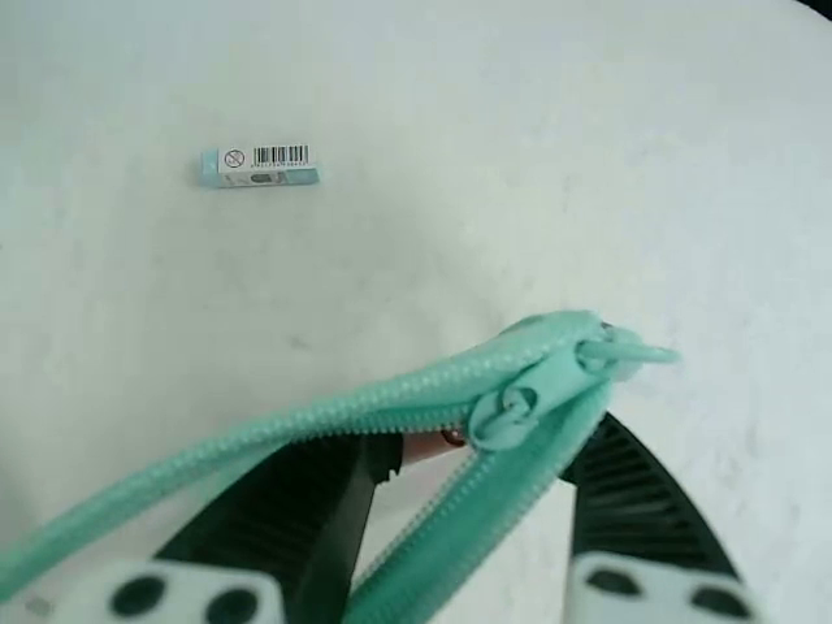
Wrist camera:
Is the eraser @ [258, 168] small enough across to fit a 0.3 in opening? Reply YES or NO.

NO.

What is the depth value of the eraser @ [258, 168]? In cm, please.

29 cm from the camera.

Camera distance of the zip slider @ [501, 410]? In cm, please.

About 10 cm.

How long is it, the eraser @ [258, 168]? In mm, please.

Around 55 mm, longest side.

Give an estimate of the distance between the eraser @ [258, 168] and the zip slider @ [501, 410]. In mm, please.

Somewhere around 228 mm.

